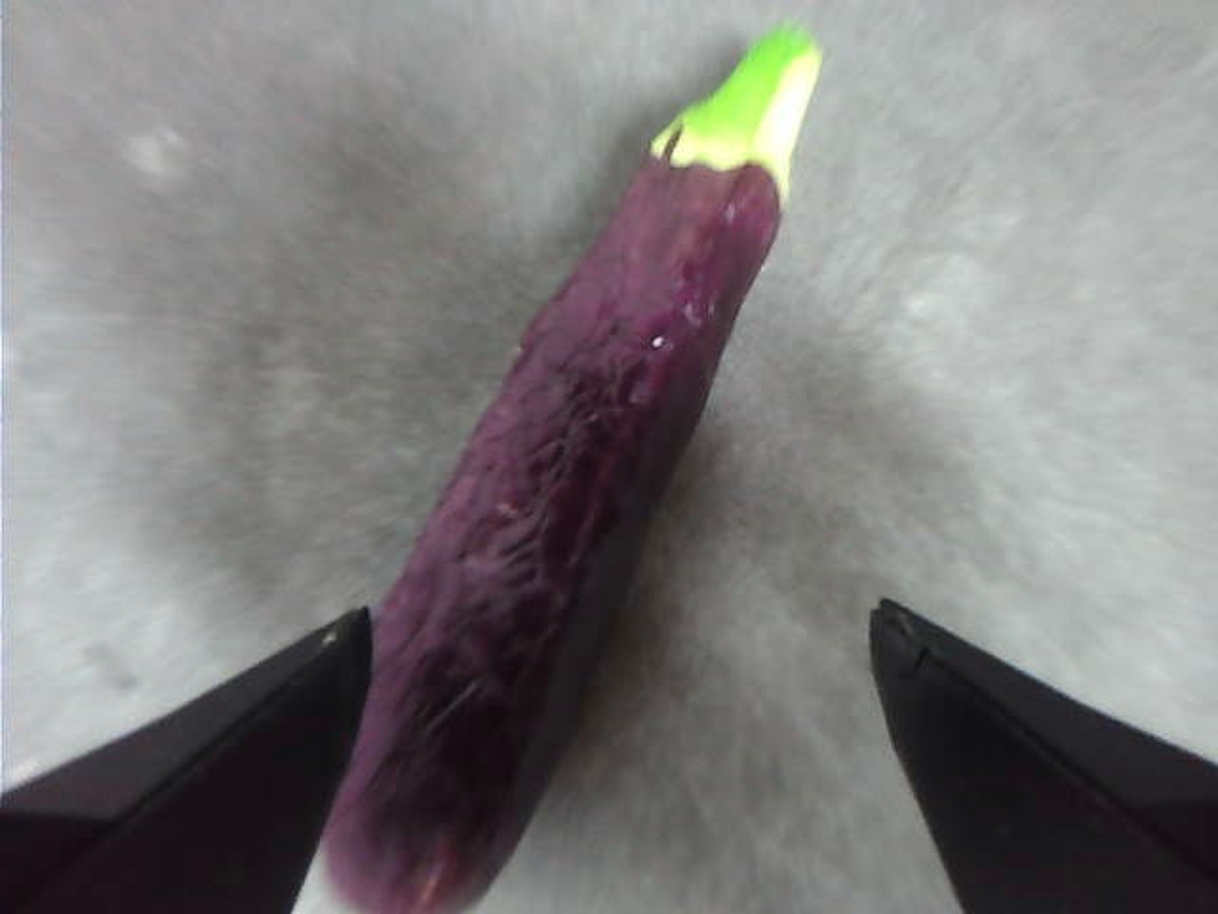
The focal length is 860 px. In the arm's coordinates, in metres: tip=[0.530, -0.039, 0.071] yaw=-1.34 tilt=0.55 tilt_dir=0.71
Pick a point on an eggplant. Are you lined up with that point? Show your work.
Eggplant: at (571, 516)
Spot straight below the gripper: (689, 615)
Gap right in the picture ~ -0.013 m
Gap up in the picture ~ 0.018 m
Picture right, in the arm's axes = (cos(yaw), sin(yaw)) = (cos(-1.34), sin(-1.34)) = (0.229, -0.973)
Picture up, in the arm's axes = (-sin(yaw), cos(yaw)) = (0.973, 0.229)
Move = gap right * picture right + gap up * picture up = -0.013 * (0.229, -0.973) + 0.018 * (0.973, 0.229) = (0.015, 0.017) m
New position = tip + move = (0.530, -0.039) + (0.015, 0.017) = (0.545, -0.022) m
Distance to move = sqrt(0.015**2 + 0.017**2) = 0.023 m
Lined up (within 0.02 m)? 0.023 >= 0.02, so no
